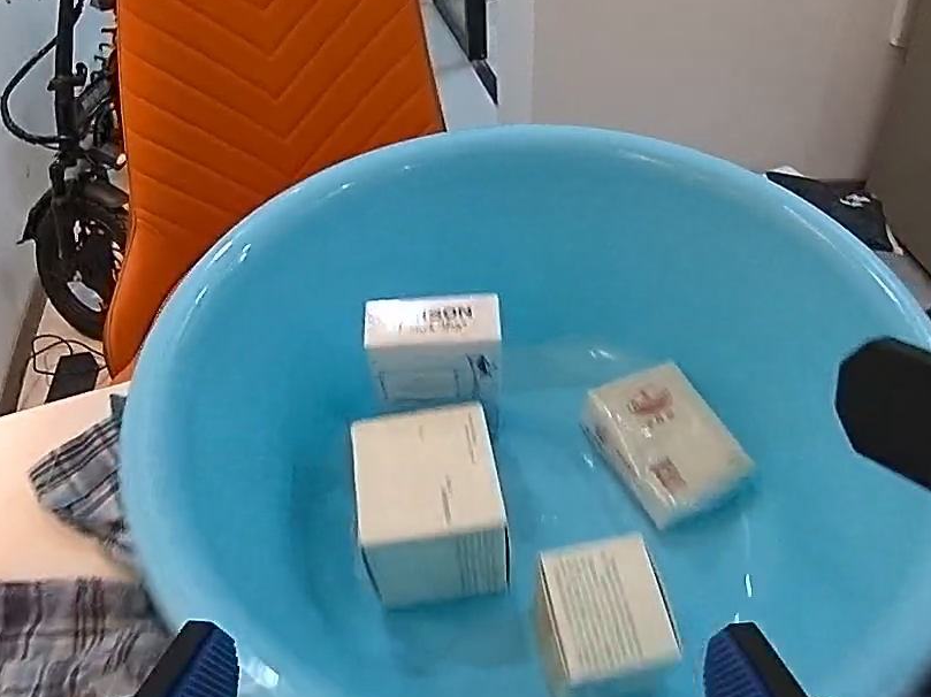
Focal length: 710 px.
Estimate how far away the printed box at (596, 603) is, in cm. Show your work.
Physical span ≈ 5.5 cm
Edges: (580, 544), (620, 690)
Apparent span = sqrt((620 - 580)^2 + (690 - 544)^2) = 151 px
Distance from the camera = focal length * physical span / apparent span = 710 * 5.5 / 151 = 25.9 cm
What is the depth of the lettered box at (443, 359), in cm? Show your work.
Physical span ≈ 5.5 cm
Edges: (367, 359), (501, 359)
Apparent span = 501 - 367 = 134 px
Distance from the camera = focal length * physical span / apparent span = 710 * 5.5 / 134 = 29.1 cm
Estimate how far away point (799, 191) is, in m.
1.347
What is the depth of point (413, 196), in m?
0.316
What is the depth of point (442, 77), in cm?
219.8
